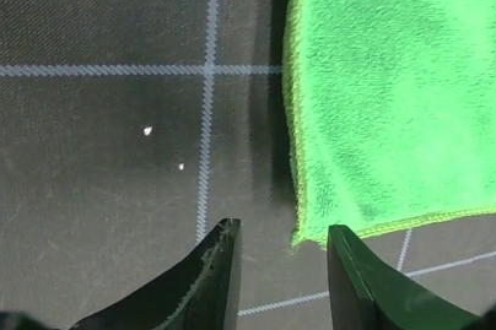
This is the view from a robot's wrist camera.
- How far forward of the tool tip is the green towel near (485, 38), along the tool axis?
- 8.3 cm.
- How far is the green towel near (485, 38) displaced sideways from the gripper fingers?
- Right 8.0 cm.
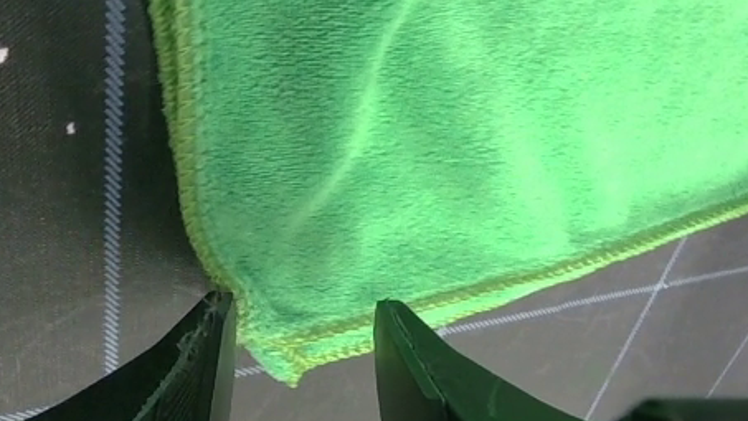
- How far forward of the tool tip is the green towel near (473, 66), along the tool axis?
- 4.7 cm.
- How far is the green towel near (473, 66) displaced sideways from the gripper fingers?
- Right 4.0 cm.
